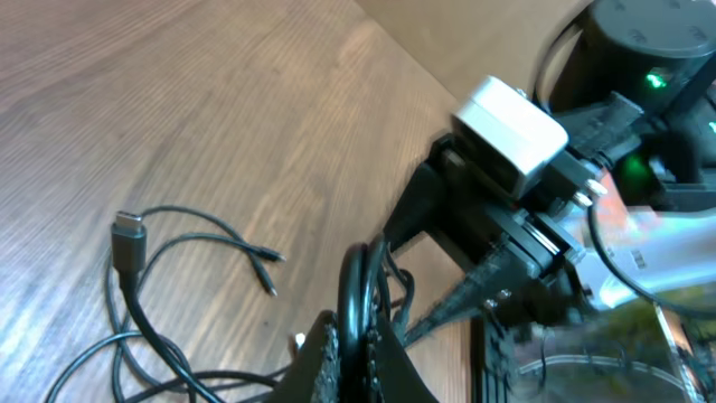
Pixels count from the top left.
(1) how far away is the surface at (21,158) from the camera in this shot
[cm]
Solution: 28.8 cm.
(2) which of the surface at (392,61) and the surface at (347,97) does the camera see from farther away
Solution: The surface at (392,61).
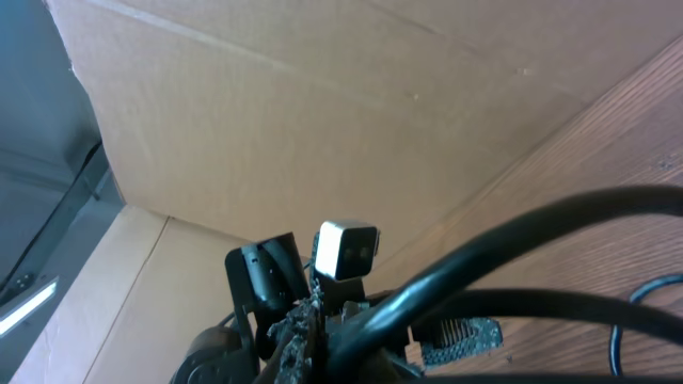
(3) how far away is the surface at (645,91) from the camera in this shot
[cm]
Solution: 41.1 cm.
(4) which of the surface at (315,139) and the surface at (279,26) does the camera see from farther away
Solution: The surface at (315,139).
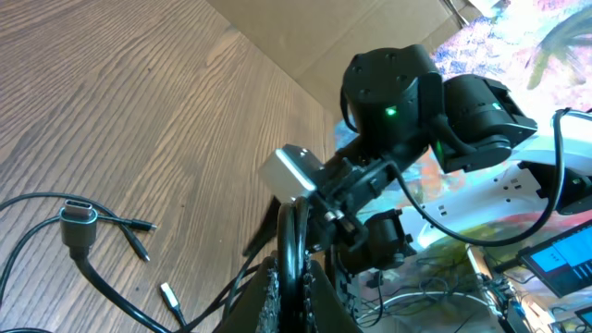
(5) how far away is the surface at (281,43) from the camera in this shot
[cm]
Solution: 85.4 cm.
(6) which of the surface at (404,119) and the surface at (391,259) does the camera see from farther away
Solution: The surface at (391,259).
